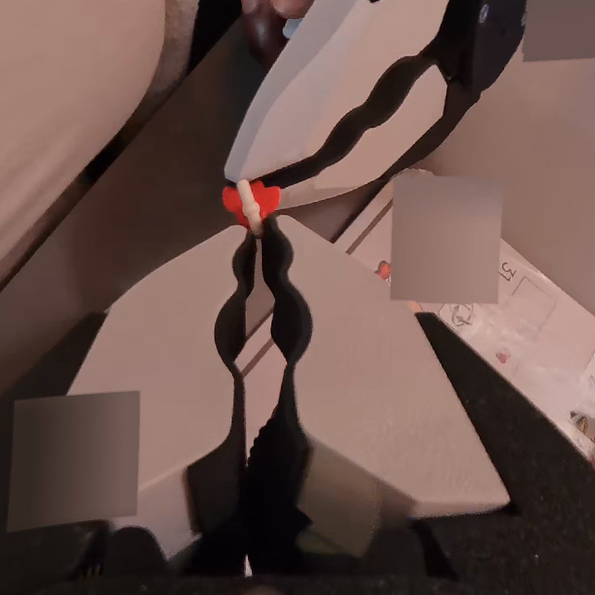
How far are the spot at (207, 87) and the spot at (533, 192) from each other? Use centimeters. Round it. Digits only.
16

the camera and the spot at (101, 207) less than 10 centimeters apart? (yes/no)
No.

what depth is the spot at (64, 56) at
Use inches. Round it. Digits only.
5

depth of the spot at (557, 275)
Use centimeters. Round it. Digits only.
23

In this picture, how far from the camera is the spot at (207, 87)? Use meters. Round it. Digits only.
0.22

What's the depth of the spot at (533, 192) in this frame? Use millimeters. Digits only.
245

